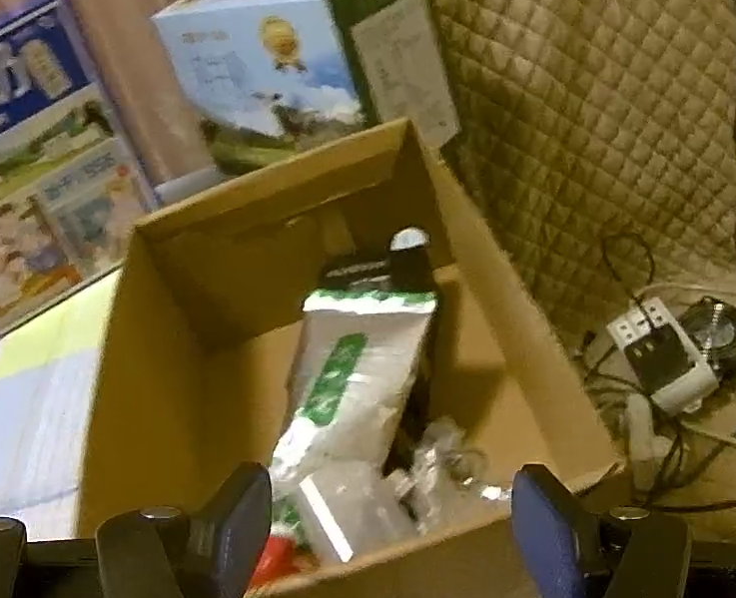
(1) how far away is the power strip @ (658, 355) from the quilted chair @ (593, 91)
(in cm) Leave out the unit.
Solution: 31.5
(2) how far away is the light blue milk carton @ (314, 61) from the tall blue milk carton @ (14, 161)
(in cm) Leave out the unit.
Solution: 30.2
(3) how far away is the open cardboard box @ (184, 300) from the black packet @ (383, 266)
(in cm) Leave out the unit.
Solution: 15.3
(4) how far away is pixel (70, 334) from pixel (510, 270)
(in cm) Leave out the unit.
Solution: 49.5
(5) how far away is pixel (106, 165) from pixel (649, 60)
(in cm) Leave out the unit.
Solution: 61.8
(6) how far away is pixel (261, 194) from pixel (455, 11)
(in cm) Leave out the unit.
Solution: 38.3
(7) Looking at this photo, what's the depth of the tall blue milk carton @ (14, 161) (cm)? Leave out the unit.
Solution: 65.4
(8) Pixel (127, 402) is it farther from camera than the power strip @ (658, 355)?
Solution: No.
